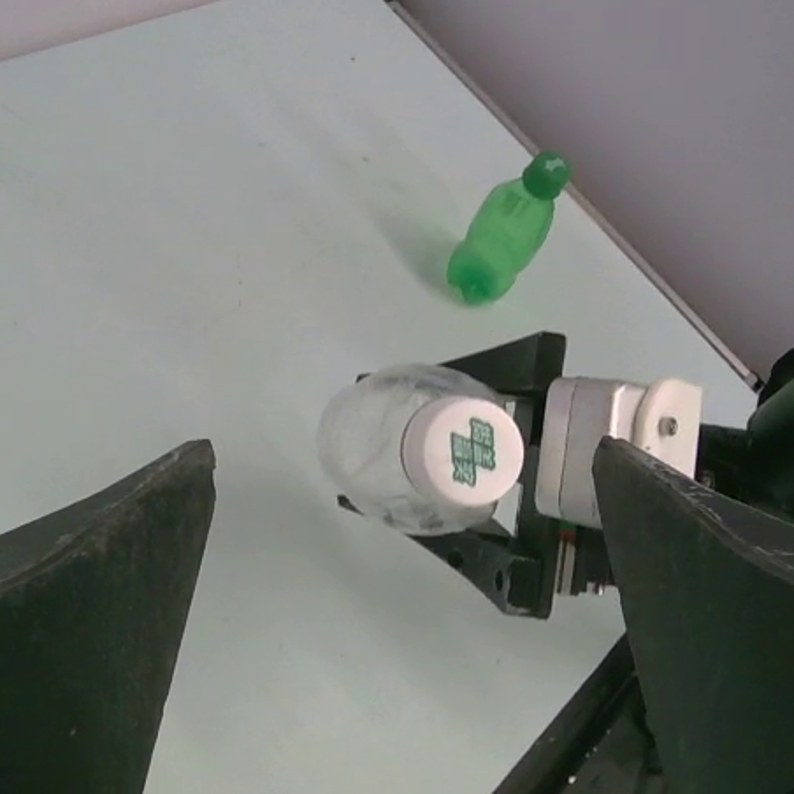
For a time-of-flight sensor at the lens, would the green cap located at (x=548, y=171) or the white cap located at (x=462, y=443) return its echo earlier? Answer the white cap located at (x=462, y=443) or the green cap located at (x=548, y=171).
the white cap
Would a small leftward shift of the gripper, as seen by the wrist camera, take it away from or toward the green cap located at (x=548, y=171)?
away from
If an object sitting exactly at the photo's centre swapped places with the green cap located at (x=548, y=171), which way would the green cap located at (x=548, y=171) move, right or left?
left
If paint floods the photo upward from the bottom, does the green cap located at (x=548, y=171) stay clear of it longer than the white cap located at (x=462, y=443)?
yes
